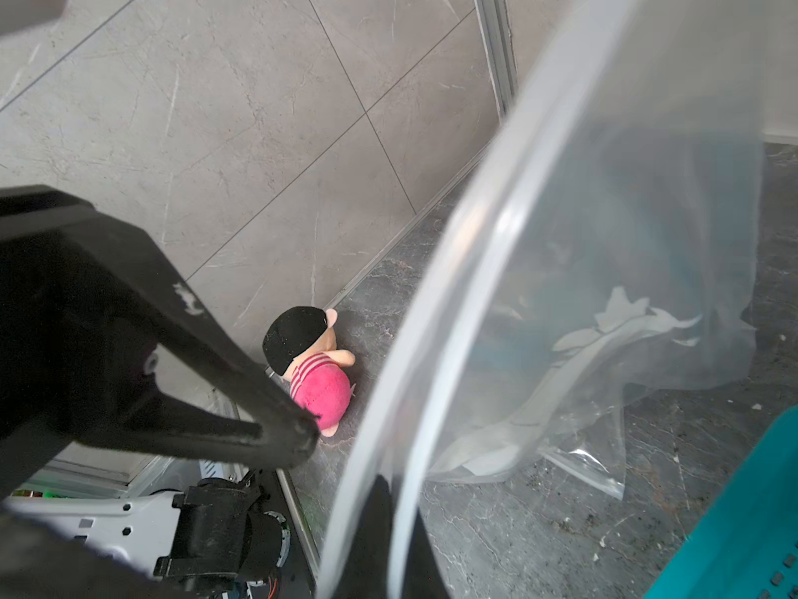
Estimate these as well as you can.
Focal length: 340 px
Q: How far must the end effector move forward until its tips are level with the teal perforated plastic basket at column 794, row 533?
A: approx. 3.4 inches
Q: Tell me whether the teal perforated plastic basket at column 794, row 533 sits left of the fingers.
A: no
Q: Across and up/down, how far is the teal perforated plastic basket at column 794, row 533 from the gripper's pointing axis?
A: right 11.2 inches / down 6.3 inches
